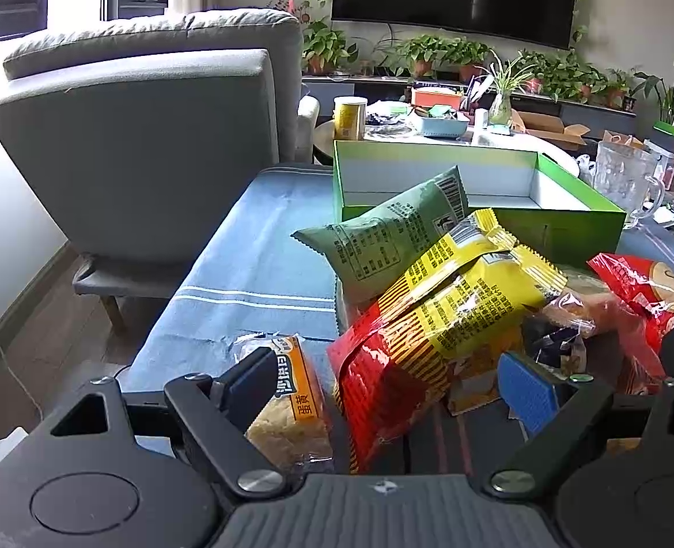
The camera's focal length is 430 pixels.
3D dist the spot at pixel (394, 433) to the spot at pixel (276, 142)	60.5cm
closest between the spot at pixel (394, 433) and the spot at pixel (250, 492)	The spot at pixel (250, 492)
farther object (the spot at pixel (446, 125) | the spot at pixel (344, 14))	The spot at pixel (344, 14)
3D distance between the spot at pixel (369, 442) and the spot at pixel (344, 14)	256.3cm
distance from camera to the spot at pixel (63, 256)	123.9cm
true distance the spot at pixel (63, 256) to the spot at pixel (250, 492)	149.2cm
